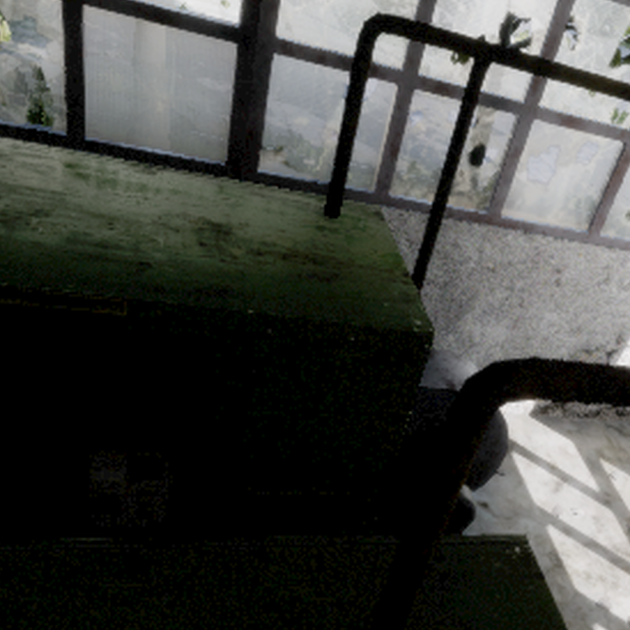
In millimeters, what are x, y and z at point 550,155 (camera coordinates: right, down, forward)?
(6754, -4461, 21141)

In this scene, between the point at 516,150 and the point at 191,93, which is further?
the point at 191,93

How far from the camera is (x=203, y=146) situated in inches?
617

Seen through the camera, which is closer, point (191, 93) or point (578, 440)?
point (578, 440)

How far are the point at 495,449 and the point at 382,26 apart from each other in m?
3.80

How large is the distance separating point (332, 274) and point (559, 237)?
392 cm

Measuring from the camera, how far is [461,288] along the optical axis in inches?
340

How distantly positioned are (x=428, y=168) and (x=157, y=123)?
6598mm

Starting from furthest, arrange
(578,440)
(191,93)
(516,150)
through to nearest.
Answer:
(191,93) → (578,440) → (516,150)

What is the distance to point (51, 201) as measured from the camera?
18.8ft

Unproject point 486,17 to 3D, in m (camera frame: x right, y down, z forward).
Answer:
(2.57, -4.19, 11.32)

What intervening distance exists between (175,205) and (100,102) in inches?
435

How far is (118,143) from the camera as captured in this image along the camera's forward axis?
297 inches

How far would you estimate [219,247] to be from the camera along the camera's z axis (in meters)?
5.67

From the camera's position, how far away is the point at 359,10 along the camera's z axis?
29.2 m

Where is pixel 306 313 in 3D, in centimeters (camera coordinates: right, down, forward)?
(-2, 2, 513)

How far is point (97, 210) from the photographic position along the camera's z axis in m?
5.75

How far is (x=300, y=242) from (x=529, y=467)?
468 centimetres

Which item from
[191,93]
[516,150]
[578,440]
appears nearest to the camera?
[516,150]

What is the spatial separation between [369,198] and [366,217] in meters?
1.36

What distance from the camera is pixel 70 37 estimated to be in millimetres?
7040

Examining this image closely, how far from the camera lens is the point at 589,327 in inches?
361
